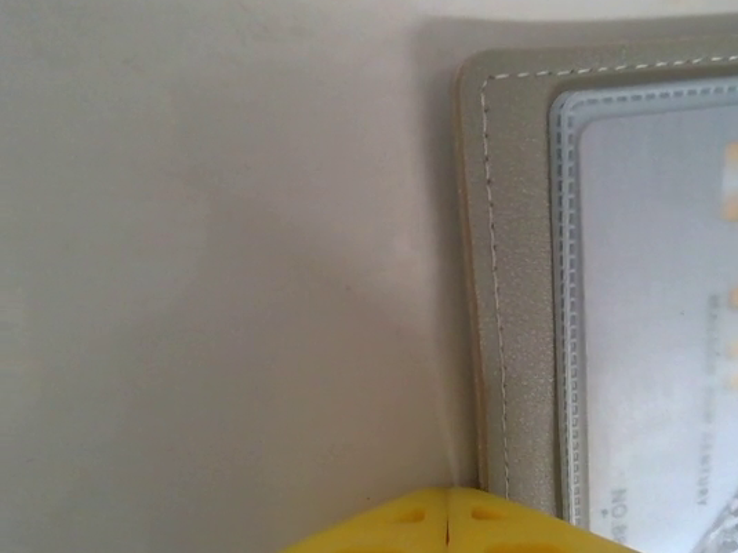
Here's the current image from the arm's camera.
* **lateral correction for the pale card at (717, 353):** right
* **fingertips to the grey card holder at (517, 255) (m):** 0.048
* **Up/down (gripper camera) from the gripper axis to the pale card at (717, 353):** up
